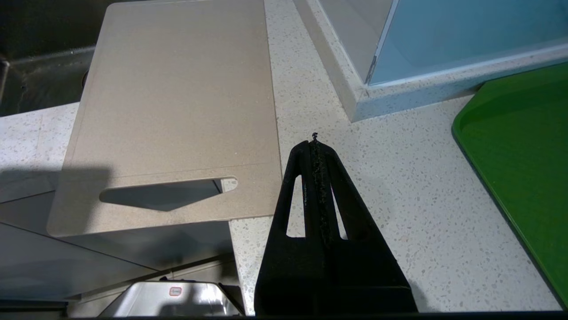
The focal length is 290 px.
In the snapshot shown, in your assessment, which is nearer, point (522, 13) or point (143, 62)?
point (522, 13)

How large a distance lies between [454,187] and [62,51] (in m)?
0.870

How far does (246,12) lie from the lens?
0.466 meters

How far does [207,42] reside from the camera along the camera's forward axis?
1.420ft

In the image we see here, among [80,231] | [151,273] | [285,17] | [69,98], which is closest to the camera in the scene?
[80,231]

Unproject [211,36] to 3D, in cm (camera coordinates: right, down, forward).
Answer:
(-11.1, -19.2, 43.9)

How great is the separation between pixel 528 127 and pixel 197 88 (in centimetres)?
42.8

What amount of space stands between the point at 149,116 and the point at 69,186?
11.9 cm

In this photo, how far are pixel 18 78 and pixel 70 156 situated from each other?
0.502 meters

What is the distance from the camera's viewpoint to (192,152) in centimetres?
33.9

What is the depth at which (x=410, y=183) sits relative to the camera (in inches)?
12.34

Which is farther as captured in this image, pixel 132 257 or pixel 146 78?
pixel 132 257

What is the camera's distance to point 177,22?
0.457 m

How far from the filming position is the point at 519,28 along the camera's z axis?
308 mm

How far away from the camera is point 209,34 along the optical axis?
0.441m

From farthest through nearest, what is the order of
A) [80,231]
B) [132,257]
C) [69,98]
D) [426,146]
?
[132,257], [69,98], [426,146], [80,231]

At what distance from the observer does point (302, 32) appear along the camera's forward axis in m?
0.444

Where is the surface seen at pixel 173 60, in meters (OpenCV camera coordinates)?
(-0.161, -0.148, 0.417)

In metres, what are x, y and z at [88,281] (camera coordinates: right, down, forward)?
(-0.577, 0.354, 0.839)

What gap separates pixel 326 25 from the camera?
0.384 metres

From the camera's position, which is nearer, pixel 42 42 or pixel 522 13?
pixel 522 13

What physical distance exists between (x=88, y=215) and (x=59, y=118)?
176mm

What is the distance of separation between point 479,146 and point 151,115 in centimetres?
40.9
